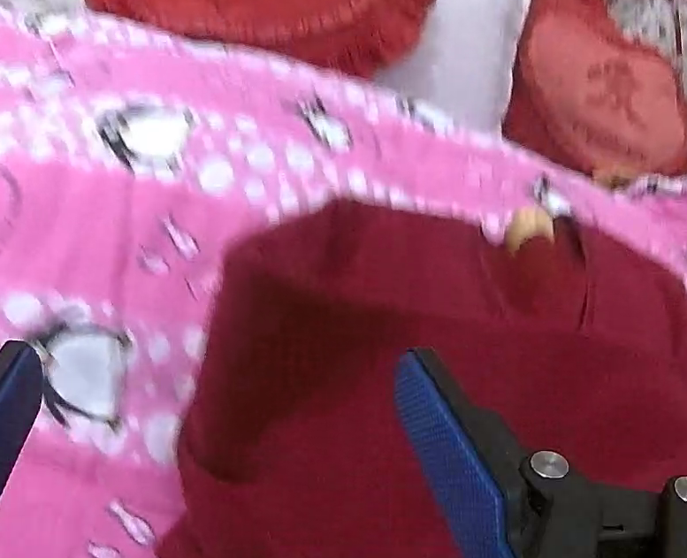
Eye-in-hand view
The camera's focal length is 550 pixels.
Answer this for the image: the dark red garment near 326,436 closer to the camera than the spot at pixel 183,190? Yes or no?
yes
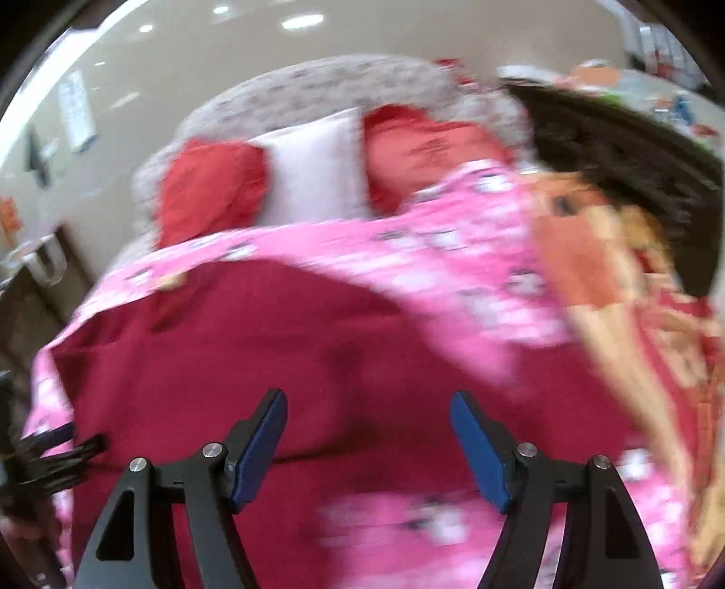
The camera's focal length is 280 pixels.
Answer this for the image: the spot at pixel 461,403 closer to the camera than the orange patterned blanket near 603,272? Yes or no?
yes
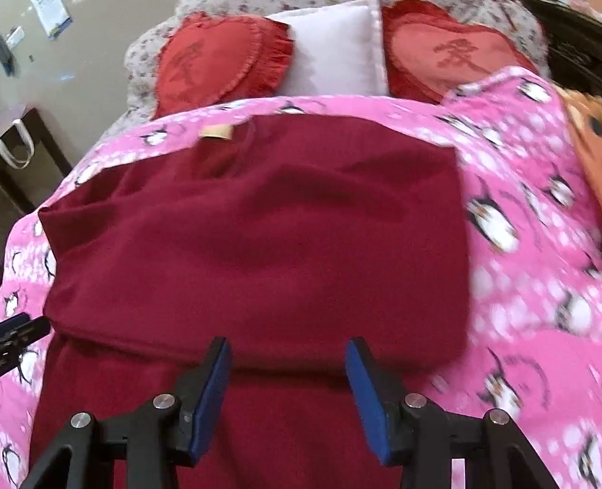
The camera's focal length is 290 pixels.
Answer this for the image: the pale tag near 215,131 closer to the camera than the white pillow near 334,49? Yes or no?
yes
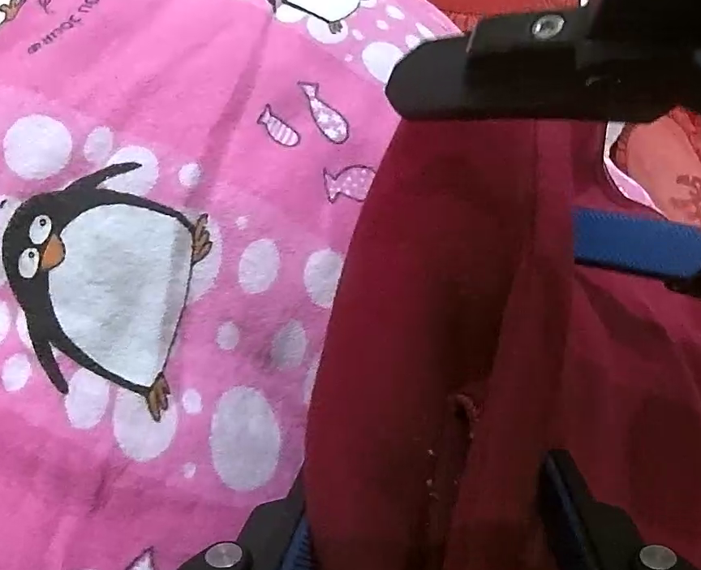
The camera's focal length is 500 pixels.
Answer this for the image: the spot at pixel 79,57 closer to the camera than the spot at pixel 537,55? Yes or no?
no
